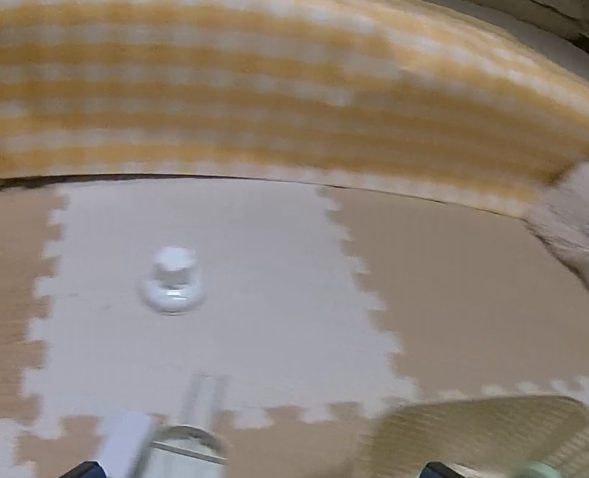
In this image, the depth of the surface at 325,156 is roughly 534 mm.
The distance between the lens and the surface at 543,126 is 531 mm.
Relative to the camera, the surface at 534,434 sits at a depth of 284 mm.
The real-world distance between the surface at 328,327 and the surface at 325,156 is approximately 223 mm.
